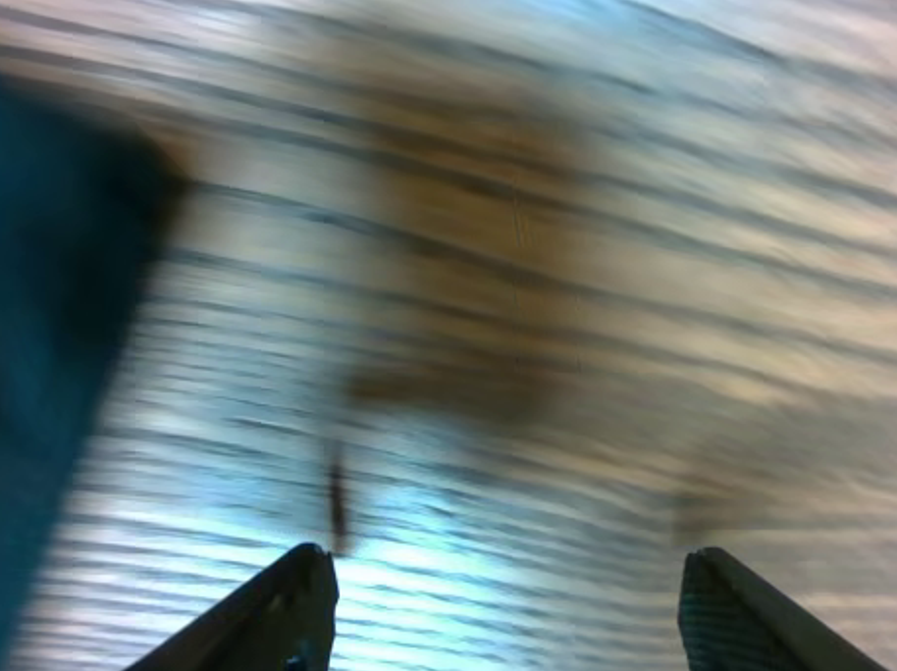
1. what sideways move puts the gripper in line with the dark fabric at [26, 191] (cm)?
6.4 centimeters left, approximately.
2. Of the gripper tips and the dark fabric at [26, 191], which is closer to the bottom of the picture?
The gripper tips are nearer the bottom of the picture than the dark fabric at [26, 191].
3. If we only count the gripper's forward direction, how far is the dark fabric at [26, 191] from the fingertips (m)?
Approx. 0.013 meters.
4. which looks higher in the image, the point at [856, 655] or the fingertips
The fingertips are higher in the image.
